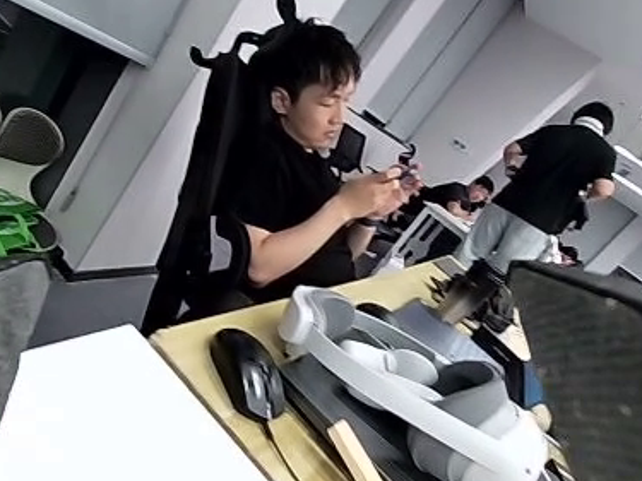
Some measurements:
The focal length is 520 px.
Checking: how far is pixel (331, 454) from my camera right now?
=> 49.9 cm
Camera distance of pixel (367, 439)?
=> 51.5 cm
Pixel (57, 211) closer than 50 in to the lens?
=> No
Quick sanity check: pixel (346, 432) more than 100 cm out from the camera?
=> No
